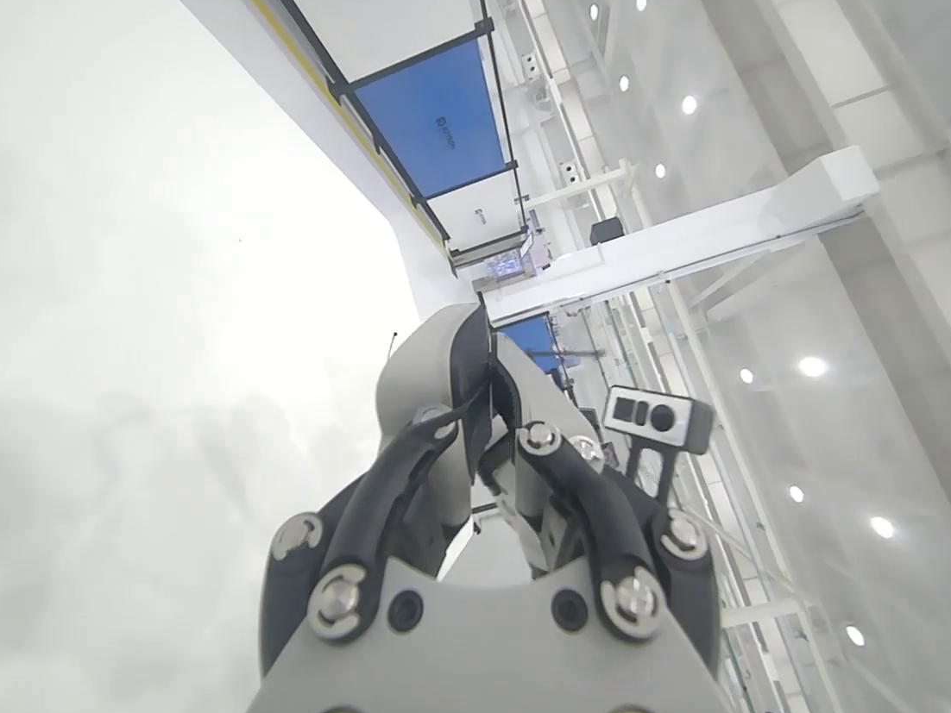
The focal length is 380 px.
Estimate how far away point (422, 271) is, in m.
2.29
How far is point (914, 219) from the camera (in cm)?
235.4
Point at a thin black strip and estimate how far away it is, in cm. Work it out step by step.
Location: (484, 25)
Edge pixels: (342, 92), (492, 23)
Apparent size = √((492 − 342)² + (92 − 23)²) = 165 px
Actual size ≈ 68.8 cm
Distance = focal length × actual size / apparent size = 380 × 68.8 / 165 = 158.4 cm
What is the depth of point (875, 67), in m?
2.49
